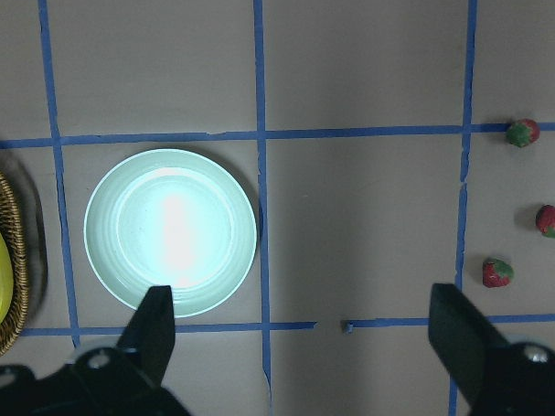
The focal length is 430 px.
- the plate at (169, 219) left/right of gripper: Left
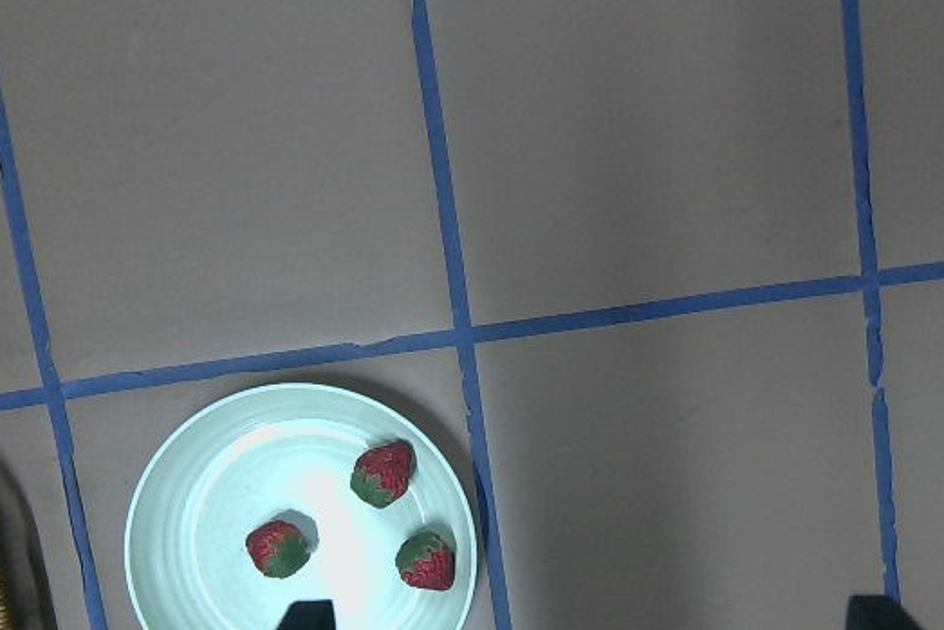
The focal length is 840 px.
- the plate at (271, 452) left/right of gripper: Left
